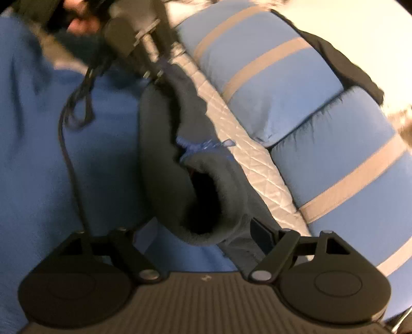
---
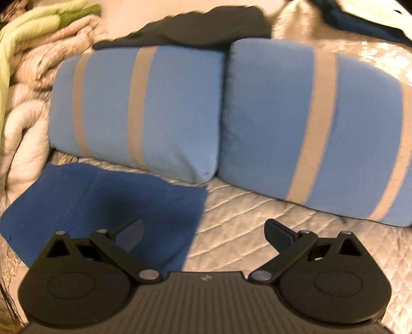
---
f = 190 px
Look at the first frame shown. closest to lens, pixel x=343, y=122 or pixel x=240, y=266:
pixel x=240, y=266
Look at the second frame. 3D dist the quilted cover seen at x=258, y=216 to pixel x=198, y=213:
13.3 cm
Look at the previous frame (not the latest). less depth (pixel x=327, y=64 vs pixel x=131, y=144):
pixel x=131, y=144
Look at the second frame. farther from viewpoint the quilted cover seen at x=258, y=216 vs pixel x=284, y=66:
the quilted cover seen at x=258, y=216
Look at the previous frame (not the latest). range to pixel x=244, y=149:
42.4 cm
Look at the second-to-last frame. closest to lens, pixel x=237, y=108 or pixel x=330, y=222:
pixel x=330, y=222
